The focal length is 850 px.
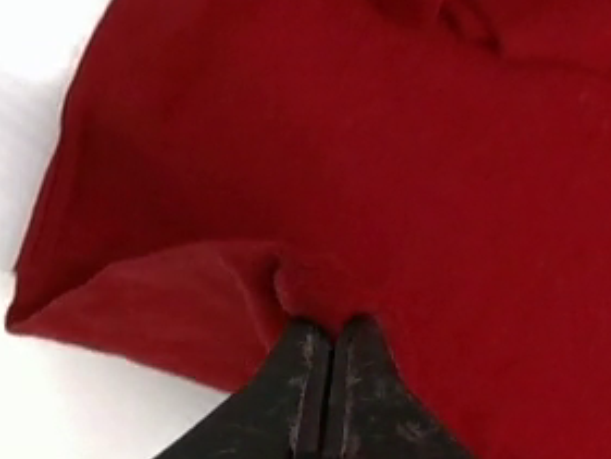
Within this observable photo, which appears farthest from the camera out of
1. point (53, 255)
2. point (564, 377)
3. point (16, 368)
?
point (564, 377)

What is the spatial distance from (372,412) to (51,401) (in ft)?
0.668

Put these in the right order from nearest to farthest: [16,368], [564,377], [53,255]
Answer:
[53,255] < [16,368] < [564,377]

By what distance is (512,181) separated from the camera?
28.1 cm

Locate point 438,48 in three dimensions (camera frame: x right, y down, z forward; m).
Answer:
(0.042, -0.057, 0.268)

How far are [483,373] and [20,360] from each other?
0.492 ft

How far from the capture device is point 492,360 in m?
0.287

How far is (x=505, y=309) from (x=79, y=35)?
162 mm

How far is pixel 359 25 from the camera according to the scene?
0.261m

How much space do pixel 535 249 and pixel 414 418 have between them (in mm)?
205

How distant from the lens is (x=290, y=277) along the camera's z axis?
0.525ft

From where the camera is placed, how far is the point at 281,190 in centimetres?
25.9

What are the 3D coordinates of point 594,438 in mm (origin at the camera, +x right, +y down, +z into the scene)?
(105, 76, 301)

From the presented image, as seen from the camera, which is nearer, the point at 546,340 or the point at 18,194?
the point at 18,194

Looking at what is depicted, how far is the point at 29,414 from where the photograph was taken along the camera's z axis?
0.275m

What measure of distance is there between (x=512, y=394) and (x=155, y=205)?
0.449ft

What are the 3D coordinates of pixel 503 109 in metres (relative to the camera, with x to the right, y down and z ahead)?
(0.065, -0.039, 0.276)

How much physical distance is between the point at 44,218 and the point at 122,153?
2.9 cm

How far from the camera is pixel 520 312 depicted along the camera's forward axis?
288 millimetres

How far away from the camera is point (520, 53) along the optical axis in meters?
0.265

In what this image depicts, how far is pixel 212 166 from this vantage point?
254mm

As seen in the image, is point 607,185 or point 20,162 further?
point 607,185
